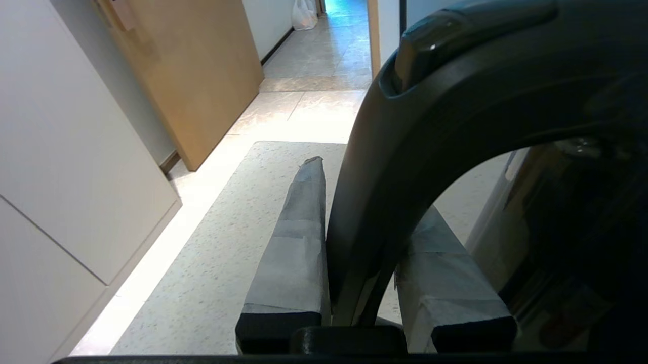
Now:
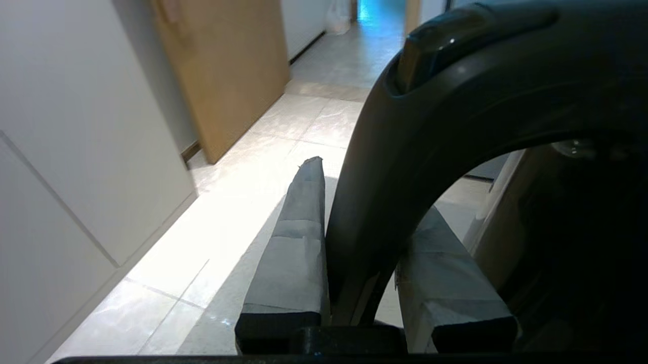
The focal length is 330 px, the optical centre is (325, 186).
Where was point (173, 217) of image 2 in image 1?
[159, 229]
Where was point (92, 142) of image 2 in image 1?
[60, 159]
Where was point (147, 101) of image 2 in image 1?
[113, 112]
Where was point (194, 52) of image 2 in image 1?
[157, 60]
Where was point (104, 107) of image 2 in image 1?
[67, 122]
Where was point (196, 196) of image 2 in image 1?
[181, 204]
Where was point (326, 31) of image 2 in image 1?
[294, 27]
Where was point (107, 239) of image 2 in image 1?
[91, 258]
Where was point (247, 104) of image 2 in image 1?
[222, 107]
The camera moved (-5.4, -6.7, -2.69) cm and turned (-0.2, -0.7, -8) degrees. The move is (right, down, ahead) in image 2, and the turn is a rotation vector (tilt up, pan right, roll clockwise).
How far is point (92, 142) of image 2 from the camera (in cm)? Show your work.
In image 1: (60, 159)
Lens distortion: small
With the camera's turn undone = (60, 159) rotated by (0.2, 0.7, 8) degrees = (73, 122)
Disparity in y = 122 - 142 = -20 px
Pixels from centre = 122 - 186 = -64 px
Depth = (focal length * move down - pixels from centre * move ahead) / disparity = (330 * (-6.7) - (-64) * (-2.69)) / (-20) = (-2211 - 172.16) / (-20) = -2383.16 / (-20) = 119.2 cm
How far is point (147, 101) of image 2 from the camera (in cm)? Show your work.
In image 1: (113, 112)
Lens distortion: small
With the camera's turn undone = (113, 112) rotated by (0.2, 0.7, 8) degrees = (131, 83)
Disparity in y = 83 - 101 = -18 px
Pixels from centre = 83 - 186 = -103 px
Depth = (focal length * move down - pixels from centre * move ahead) / disparity = (330 * (-6.7) - (-103) * (-2.69)) / (-18) = (-2211 - 277.07) / (-18) = -2488.07 / (-18) = 138.2 cm
